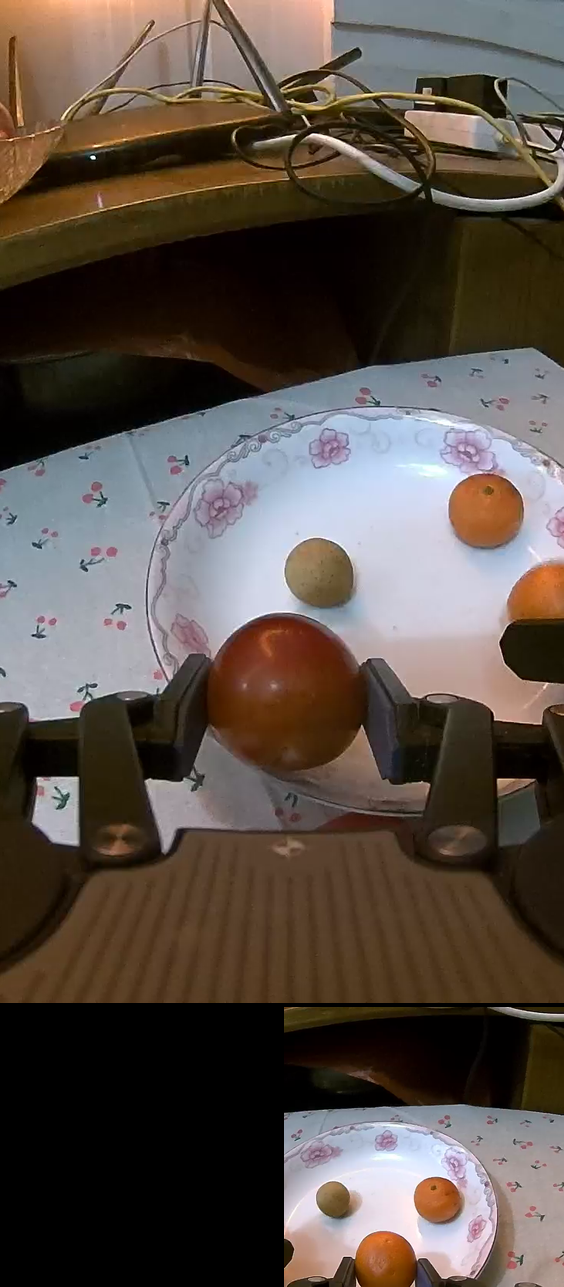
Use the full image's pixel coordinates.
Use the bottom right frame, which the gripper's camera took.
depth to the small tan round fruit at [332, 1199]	22.7 centimeters
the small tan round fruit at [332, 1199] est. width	2.6 centimeters
